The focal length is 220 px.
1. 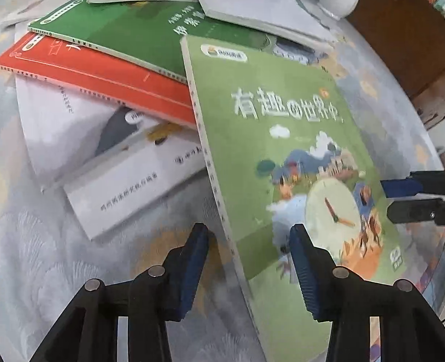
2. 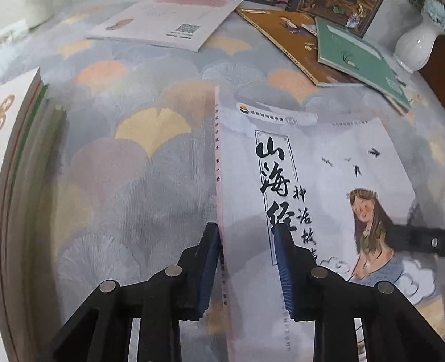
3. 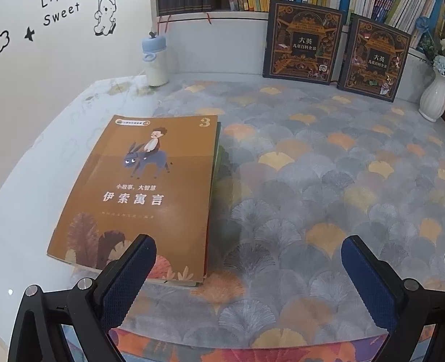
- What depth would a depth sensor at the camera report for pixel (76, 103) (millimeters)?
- 549 millimeters
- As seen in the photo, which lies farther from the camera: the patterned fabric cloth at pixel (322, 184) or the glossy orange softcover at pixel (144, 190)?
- the patterned fabric cloth
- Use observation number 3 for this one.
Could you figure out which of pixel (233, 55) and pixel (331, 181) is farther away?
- pixel (233, 55)
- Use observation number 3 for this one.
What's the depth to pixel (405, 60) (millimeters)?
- 406 millimeters
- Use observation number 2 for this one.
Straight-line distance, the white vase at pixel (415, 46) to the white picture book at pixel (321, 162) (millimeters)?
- 493 millimeters
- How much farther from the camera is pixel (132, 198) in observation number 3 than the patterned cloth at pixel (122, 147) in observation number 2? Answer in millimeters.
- 71 millimeters
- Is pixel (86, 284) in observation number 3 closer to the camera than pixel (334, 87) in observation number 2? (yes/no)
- yes
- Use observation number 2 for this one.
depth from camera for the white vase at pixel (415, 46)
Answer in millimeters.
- 295 millimeters
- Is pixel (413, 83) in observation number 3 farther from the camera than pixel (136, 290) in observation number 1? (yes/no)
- yes
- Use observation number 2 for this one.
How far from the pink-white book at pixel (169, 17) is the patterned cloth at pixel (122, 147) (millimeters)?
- 216 millimeters
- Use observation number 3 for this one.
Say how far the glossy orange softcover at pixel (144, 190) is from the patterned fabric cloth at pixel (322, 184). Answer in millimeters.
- 240 millimeters
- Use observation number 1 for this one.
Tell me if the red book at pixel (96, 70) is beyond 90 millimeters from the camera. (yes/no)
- yes
